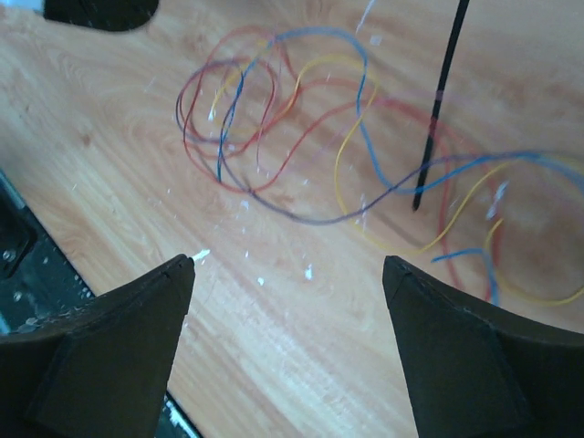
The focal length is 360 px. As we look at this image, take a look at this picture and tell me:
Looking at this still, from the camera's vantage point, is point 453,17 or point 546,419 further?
point 453,17

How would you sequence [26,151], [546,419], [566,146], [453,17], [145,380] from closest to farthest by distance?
[546,419] → [145,380] → [566,146] → [453,17] → [26,151]

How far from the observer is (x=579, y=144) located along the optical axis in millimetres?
225

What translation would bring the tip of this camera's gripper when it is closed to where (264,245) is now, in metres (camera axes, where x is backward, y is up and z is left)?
(-0.154, -0.005, 0.015)

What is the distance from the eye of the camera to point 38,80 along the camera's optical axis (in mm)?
458

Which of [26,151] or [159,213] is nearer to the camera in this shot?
[159,213]

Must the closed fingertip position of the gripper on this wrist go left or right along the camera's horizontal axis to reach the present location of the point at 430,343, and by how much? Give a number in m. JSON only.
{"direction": "right", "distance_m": 0.046}

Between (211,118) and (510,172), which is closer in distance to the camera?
(510,172)

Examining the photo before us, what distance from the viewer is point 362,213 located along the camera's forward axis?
0.898 feet

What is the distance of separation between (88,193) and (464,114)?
38.1cm

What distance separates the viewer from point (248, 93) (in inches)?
12.90

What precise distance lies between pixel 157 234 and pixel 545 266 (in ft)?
1.049

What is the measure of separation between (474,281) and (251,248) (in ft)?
0.569

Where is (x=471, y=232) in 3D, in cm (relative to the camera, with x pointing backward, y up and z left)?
(-24.3, -1.1, -12.5)

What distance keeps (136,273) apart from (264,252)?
0.474ft

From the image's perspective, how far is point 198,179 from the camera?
0.338m

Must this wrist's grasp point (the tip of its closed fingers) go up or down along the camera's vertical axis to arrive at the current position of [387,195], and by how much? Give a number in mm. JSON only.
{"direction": "up", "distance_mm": 35}

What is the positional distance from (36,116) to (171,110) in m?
0.224

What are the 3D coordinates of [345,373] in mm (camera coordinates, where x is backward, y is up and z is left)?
(-265, -118, -42)

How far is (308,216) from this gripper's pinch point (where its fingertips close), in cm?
14.4

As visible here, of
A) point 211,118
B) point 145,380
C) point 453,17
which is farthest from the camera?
point 211,118

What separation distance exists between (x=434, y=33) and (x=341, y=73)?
0.075 m

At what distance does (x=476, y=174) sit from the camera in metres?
0.246

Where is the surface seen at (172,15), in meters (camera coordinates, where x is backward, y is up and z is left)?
(-0.378, 0.216, 0.126)

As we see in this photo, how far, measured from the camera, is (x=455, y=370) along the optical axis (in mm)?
85

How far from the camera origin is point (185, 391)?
31.6 centimetres

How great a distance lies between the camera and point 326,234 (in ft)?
0.928
